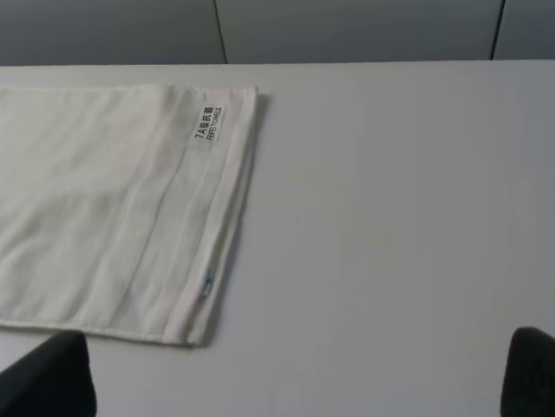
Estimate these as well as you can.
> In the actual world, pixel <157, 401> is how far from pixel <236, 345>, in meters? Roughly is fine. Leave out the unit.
0.07
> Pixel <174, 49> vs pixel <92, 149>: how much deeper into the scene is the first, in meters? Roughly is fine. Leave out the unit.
0.19
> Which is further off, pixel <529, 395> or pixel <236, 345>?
pixel <236, 345>
